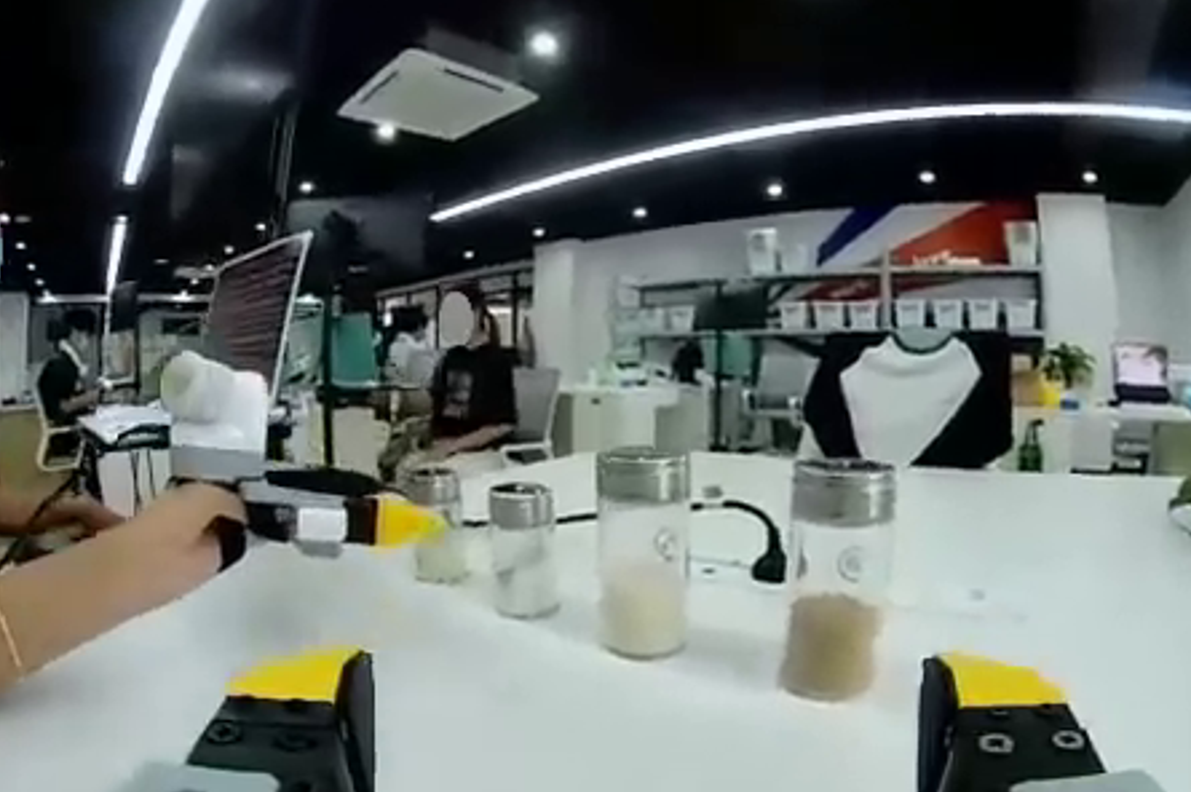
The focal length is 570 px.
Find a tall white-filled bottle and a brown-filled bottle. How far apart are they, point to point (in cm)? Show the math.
Tall white-filled bottle: pixel (643, 549), depth ≈ 30.7 cm
Brown-filled bottle: pixel (836, 576), depth ≈ 25.7 cm
Difference in the image plane ≈ 9.4 cm
Depth difference = 30.7 - 25.7 = 5.0 cm
Straight-line distance = √(difference in the image plane² + depth difference²) = √(9.4² + 5.0²) = 10.6 cm
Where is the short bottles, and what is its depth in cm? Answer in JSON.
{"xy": [520, 549], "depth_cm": 35.9}
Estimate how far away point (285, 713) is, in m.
0.074
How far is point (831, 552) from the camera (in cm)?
25.8
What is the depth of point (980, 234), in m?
4.246
